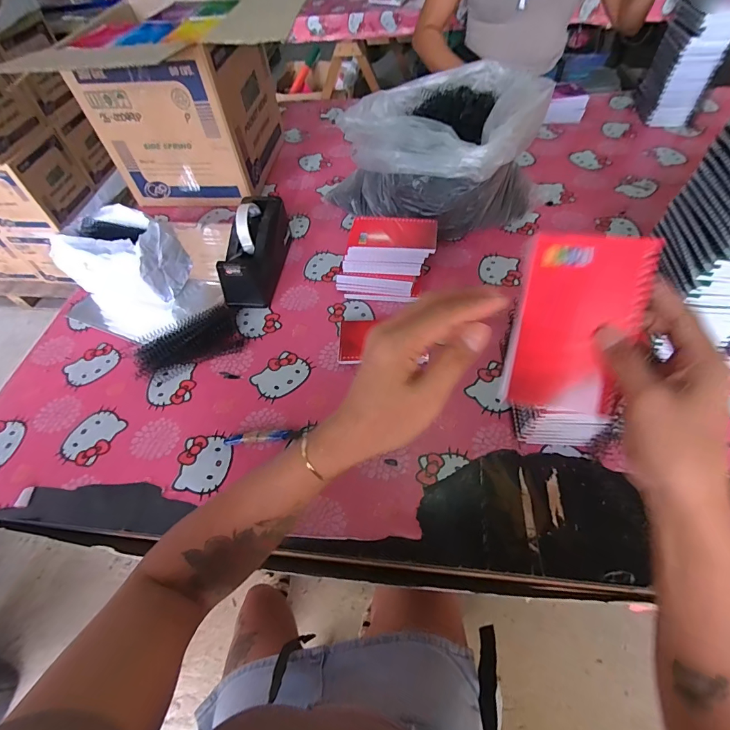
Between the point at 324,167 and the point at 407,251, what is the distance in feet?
1.615

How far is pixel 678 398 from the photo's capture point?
242 mm

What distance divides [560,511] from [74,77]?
105.3cm

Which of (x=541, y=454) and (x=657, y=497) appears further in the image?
(x=541, y=454)

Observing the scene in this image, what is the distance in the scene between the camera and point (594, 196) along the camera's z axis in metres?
0.818

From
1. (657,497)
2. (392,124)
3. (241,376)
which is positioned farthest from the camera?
(392,124)

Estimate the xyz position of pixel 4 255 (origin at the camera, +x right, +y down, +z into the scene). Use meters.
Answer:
(-1.866, -0.568, 2.021)

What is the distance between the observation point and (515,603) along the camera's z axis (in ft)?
3.764

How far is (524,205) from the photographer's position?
772 mm

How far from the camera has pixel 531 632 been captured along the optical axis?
1116 mm

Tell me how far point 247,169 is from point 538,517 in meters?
0.843

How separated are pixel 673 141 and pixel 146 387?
1.265m

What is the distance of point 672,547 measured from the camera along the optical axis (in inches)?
10.19

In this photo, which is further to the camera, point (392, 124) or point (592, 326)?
point (392, 124)

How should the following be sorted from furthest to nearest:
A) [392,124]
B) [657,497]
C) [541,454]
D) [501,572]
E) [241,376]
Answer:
1. [392,124]
2. [241,376]
3. [541,454]
4. [501,572]
5. [657,497]

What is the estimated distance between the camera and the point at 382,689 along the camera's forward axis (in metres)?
0.522

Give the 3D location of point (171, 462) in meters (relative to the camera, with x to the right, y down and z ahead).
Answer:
(-0.260, 0.132, 0.526)

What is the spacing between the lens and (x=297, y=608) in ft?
3.912

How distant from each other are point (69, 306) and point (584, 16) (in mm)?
2375

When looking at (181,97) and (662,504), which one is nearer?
(662,504)

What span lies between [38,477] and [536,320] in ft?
2.105

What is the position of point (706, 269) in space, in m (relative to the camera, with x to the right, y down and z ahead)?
(0.380, -0.106, 0.434)

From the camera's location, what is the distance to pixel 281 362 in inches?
24.06
